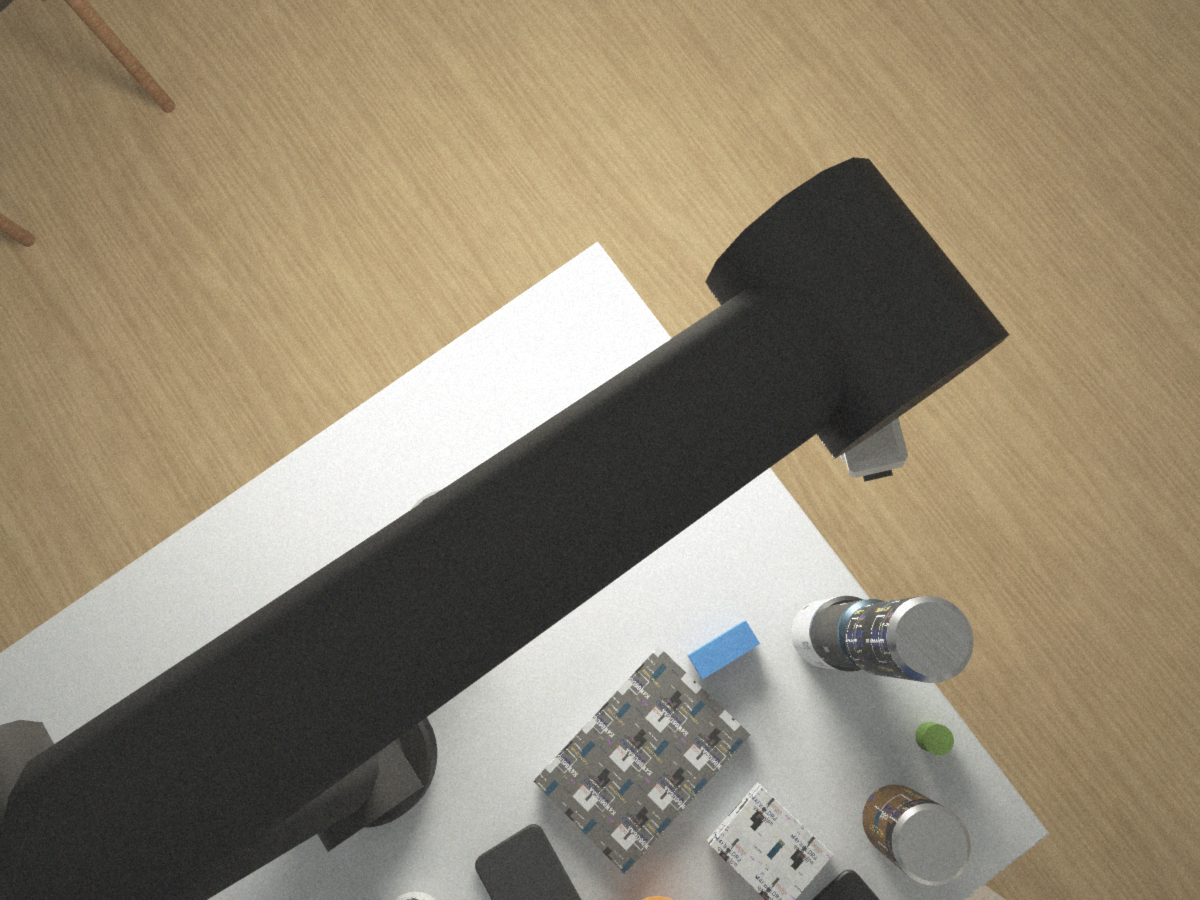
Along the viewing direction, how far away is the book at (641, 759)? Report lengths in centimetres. 96.0 cm or so.
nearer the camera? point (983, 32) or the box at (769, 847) The box at (769, 847) sits closer.
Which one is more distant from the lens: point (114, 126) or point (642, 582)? The farther one is point (114, 126).
